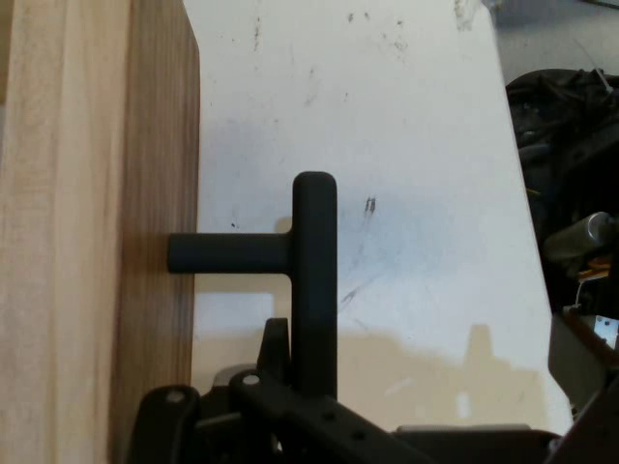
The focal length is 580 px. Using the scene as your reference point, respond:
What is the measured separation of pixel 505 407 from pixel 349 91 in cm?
15.8

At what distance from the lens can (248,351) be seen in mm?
257

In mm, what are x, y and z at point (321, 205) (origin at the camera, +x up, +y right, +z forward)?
(8, 4, 179)

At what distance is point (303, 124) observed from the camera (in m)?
0.27

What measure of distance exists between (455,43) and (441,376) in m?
0.15

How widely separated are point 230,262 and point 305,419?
83 mm

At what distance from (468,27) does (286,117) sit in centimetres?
9.7

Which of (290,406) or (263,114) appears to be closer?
(290,406)

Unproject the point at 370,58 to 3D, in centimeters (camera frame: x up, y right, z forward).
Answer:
(8.2, 2.9, 27.8)

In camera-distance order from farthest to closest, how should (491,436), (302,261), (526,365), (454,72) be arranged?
(454,72), (526,365), (302,261), (491,436)

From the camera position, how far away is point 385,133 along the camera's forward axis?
0.27m

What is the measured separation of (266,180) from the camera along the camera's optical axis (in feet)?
0.88

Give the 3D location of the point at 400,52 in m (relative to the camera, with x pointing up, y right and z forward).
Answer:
(0.085, 0.043, 0.278)

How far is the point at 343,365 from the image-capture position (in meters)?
0.26

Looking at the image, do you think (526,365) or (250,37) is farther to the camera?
(250,37)

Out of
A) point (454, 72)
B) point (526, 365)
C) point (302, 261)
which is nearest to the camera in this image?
point (302, 261)

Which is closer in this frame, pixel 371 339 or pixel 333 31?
pixel 371 339

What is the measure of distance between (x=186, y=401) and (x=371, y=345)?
0.15 metres

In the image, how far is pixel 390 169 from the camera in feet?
0.89

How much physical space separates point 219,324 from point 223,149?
0.08 meters

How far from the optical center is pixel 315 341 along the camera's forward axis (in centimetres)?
16.8

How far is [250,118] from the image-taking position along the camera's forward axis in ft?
0.90

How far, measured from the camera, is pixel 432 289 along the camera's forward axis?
0.26 meters
